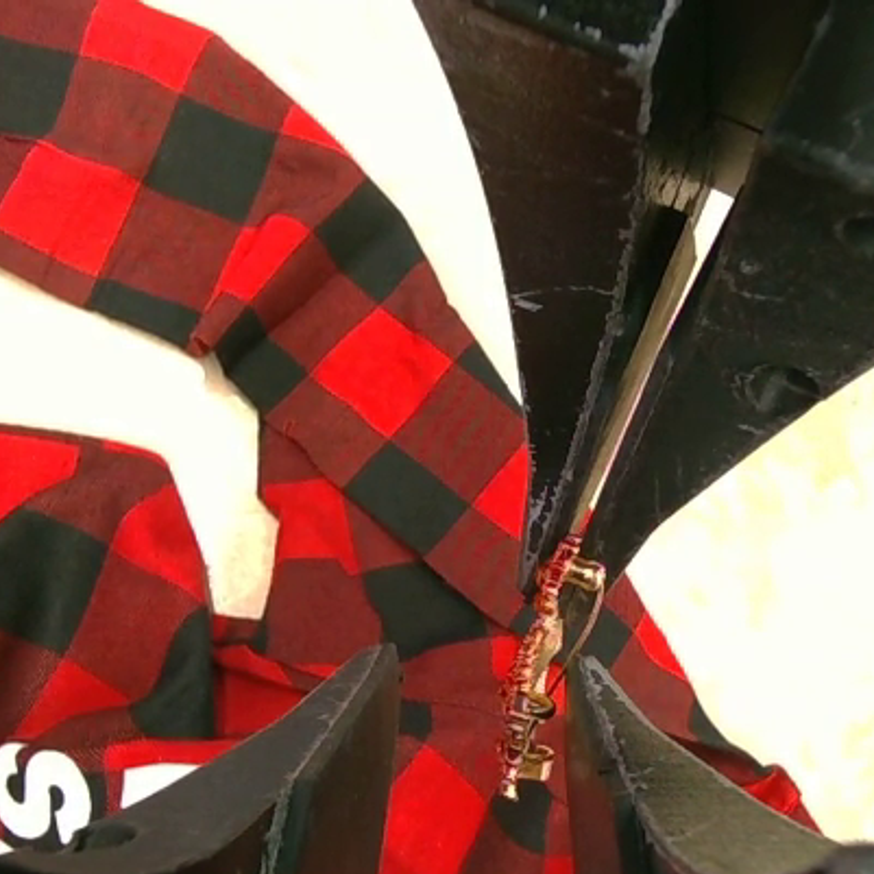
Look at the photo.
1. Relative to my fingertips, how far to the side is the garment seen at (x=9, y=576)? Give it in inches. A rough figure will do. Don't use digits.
Left by six inches.
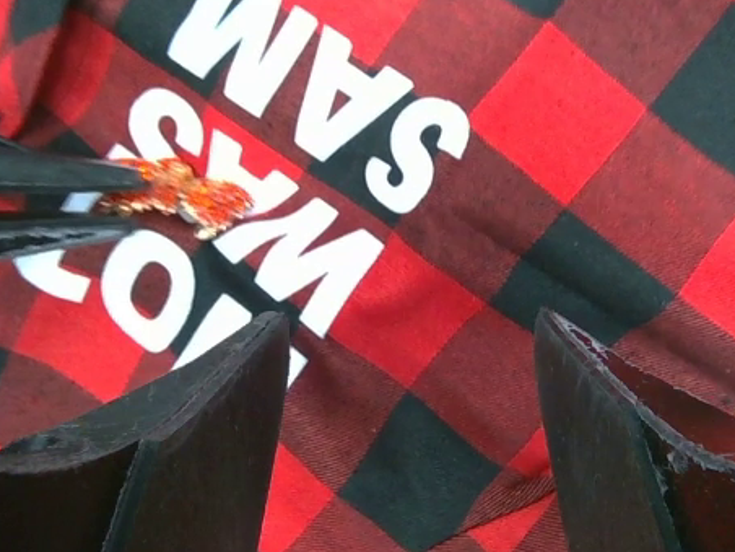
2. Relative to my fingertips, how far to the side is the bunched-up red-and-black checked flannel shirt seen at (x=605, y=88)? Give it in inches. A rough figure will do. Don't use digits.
Right by two inches.
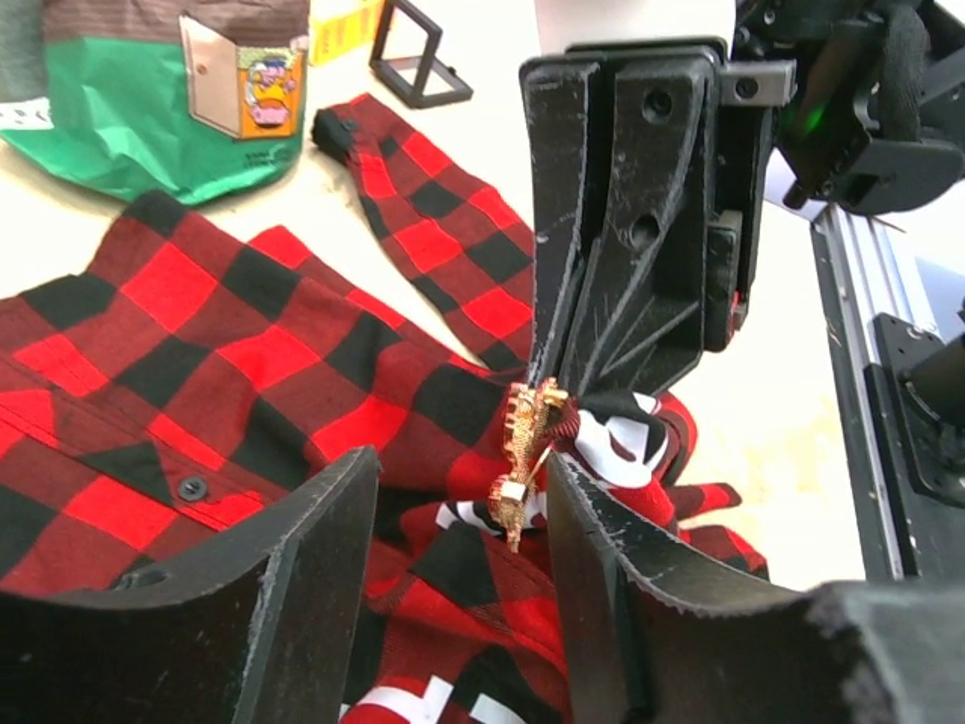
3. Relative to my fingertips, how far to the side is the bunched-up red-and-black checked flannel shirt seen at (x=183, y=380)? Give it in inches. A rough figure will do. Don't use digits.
Left by six inches.
